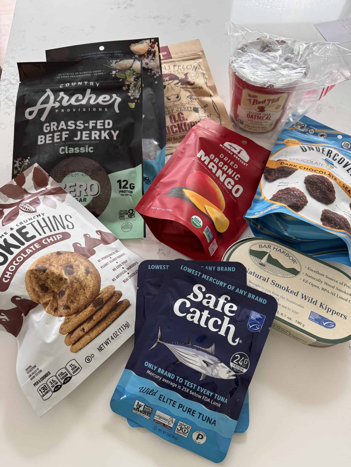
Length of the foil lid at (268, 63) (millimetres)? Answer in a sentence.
Taking its longest dimension, the foil lid at (268, 63) measures about 85 mm.
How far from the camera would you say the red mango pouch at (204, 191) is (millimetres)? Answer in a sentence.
Measured from the camera, the red mango pouch at (204, 191) is 502 mm away.
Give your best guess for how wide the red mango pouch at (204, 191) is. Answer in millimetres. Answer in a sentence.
For the red mango pouch at (204, 191), the width is 112 mm.
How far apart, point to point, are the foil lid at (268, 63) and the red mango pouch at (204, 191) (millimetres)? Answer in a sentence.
The foil lid at (268, 63) and the red mango pouch at (204, 191) are 157 mm apart.
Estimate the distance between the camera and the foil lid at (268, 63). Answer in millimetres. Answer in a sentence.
The camera sees the foil lid at (268, 63) at a depth of 498 mm.
